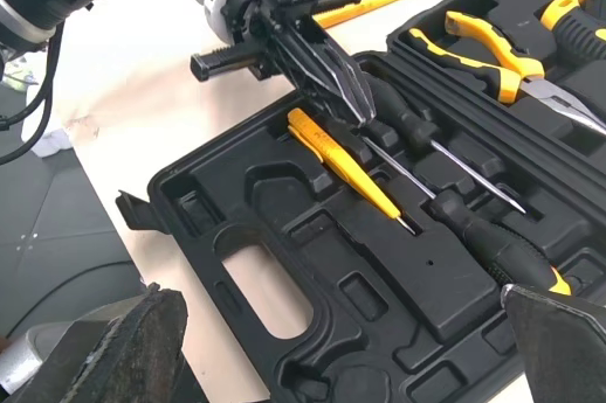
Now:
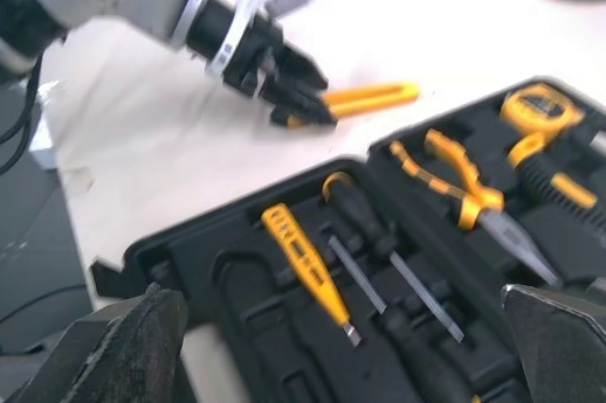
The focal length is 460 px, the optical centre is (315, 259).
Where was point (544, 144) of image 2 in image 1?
[580, 0]
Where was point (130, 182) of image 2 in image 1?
[137, 122]
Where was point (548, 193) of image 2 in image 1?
[592, 49]
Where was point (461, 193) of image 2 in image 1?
[495, 68]
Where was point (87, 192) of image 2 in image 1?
[94, 140]
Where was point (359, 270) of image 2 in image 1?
[399, 164]
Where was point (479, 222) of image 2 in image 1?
[521, 93]
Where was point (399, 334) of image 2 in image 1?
[457, 217]
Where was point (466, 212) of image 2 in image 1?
[505, 85]
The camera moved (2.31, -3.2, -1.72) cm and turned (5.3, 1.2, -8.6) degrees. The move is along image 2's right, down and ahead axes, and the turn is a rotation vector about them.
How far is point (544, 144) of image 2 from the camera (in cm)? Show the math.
Match in image 1: (580, 0)
Lens distortion: small
Without the rotation = (580, 0) rotated by (-5.3, -1.2, 8.6) degrees = (587, 95)
Shift in y = 95 − 144 = -49 px
Pixels from centre = 95 − 259 = -164 px
Depth = (focal length × move down − pixels from centre × move ahead) / shift = (460 × (-3.2) − (-164) × (-1.72)) / (-49) = (-1472 − 282.08) / (-49) = -1754.08 / (-49) = 35.8 cm
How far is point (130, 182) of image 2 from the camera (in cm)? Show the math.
Match in image 1: (137, 122)
Lens distortion: small
Without the rotation = (137, 122) rotated by (-5.3, -1.2, 8.6) degrees = (150, 141)
Shift in y = 141 − 182 = -41 px
Pixels from centre = 141 − 259 = -118 px
Depth = (focal length × move down − pixels from centre × move ahead) / shift = (460 × (-3.2) − (-118) × (-1.72)) / (-41) = (-1472 − 202.96) / (-41) = -1674.96 / (-41) = 40.9 cm
